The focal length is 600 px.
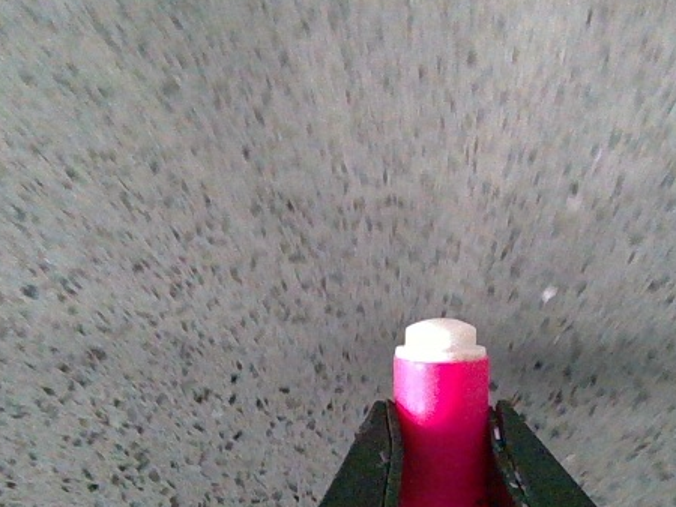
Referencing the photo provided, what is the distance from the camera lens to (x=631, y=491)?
5.58 inches

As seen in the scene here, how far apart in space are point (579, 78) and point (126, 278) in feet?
0.414

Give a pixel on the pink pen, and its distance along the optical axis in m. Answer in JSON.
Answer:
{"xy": [437, 477], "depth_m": 0.087}

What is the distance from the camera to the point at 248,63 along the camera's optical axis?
159 mm

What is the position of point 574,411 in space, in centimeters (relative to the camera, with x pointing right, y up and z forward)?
(6.0, -4.0, 14.6)

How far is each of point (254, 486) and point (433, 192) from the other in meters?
0.085

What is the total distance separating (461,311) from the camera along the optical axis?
0.482 ft

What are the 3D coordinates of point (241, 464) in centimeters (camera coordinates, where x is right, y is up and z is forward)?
(-2.4, -5.2, 14.6)

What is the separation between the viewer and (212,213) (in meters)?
0.153

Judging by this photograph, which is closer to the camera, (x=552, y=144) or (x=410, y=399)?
(x=410, y=399)

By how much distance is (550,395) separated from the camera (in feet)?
0.480

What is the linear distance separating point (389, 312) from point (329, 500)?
0.078 meters

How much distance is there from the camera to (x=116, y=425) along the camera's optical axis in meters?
0.149

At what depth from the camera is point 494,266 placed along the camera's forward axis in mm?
148

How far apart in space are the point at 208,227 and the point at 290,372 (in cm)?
4.2

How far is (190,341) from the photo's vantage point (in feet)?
0.491

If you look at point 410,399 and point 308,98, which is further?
point 308,98

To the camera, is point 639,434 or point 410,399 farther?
point 639,434
